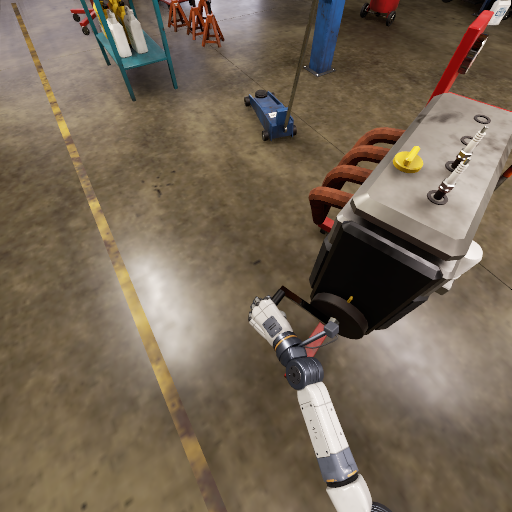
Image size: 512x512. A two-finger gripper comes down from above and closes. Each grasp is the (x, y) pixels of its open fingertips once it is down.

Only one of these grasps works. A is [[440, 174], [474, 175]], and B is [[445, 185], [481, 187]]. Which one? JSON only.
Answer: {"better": "A", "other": "misses"}

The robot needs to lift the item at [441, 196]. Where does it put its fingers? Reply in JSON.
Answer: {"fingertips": [[449, 163], [462, 187]]}

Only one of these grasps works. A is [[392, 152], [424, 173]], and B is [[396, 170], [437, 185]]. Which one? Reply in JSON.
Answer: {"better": "A", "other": "slips"}

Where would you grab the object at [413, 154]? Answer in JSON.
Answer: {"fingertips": [[388, 155], [427, 170]]}

